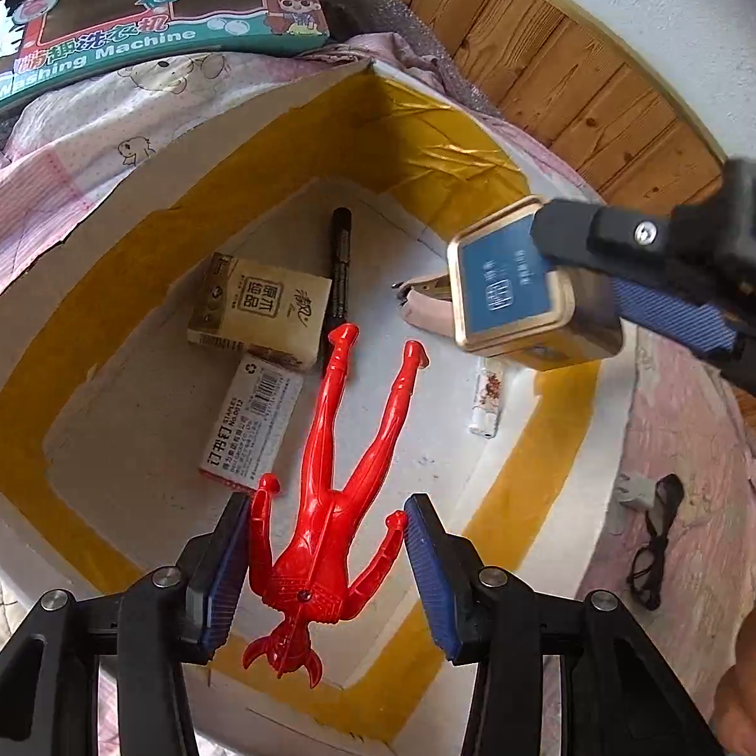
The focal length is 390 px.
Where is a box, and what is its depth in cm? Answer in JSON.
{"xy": [264, 309], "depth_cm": 21.5}
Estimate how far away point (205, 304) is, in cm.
20.8
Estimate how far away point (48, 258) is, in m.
0.102
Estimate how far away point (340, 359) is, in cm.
13.4
